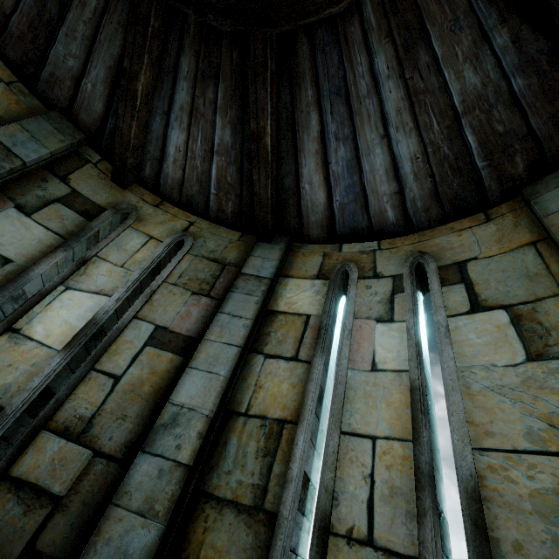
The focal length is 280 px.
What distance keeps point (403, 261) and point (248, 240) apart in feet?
7.72

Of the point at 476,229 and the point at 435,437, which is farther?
the point at 476,229

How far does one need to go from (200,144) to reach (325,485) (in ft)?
13.3

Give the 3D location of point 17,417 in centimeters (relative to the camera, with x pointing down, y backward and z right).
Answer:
(121, -243, -228)

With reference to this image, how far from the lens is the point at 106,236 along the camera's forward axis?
3861mm

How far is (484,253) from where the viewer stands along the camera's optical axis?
298 centimetres

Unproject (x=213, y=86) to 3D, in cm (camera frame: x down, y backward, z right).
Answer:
(-227, -330, -78)

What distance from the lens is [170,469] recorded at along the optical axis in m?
2.21

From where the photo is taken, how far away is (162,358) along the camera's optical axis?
9.87 feet

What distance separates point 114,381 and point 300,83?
12.0 feet

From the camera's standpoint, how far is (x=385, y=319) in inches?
118

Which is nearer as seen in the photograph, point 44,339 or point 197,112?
point 44,339

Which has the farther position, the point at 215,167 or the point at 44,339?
the point at 215,167

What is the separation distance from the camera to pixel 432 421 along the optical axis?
7.70 ft

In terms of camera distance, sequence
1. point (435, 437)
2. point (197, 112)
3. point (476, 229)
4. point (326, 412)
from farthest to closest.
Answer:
point (197, 112), point (476, 229), point (326, 412), point (435, 437)

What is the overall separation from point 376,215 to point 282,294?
1691 millimetres

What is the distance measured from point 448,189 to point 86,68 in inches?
188

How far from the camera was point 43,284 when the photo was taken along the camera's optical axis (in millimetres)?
3375

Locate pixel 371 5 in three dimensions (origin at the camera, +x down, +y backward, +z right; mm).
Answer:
(-2451, -2502, 825)

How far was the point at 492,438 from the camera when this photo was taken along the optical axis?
187 centimetres

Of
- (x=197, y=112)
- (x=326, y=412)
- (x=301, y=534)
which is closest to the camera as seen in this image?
(x=301, y=534)

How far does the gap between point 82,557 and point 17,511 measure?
2.21 ft

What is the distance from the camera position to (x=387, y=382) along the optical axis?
2.50 metres
